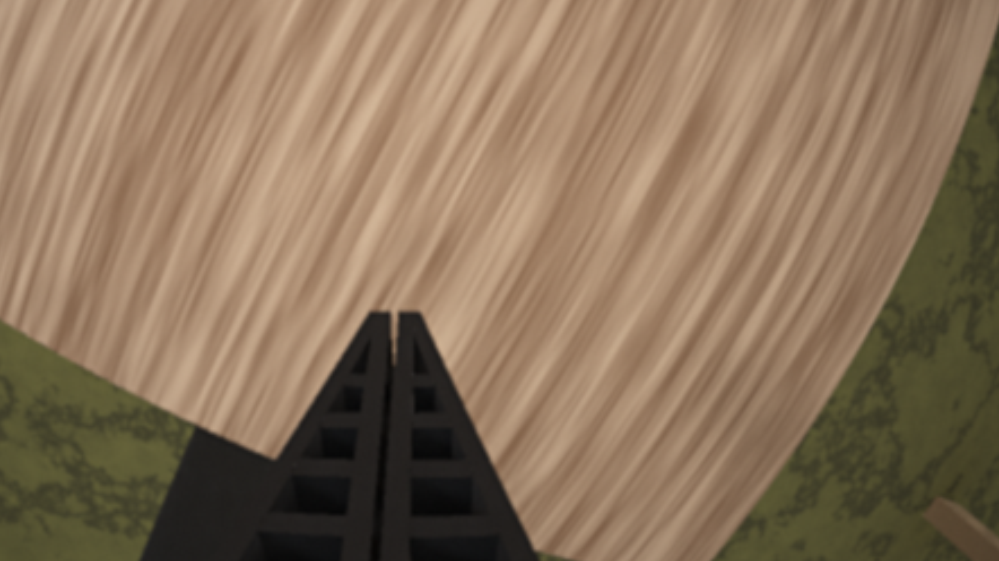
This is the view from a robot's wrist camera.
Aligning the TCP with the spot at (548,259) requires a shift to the right.
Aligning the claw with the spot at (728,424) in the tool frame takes twelve centimetres right and eleven centimetres down.
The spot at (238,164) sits eleven centimetres from the gripper's fingertips.
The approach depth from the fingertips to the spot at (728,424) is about nine centimetres.
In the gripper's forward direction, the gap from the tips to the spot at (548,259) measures ten centimetres.
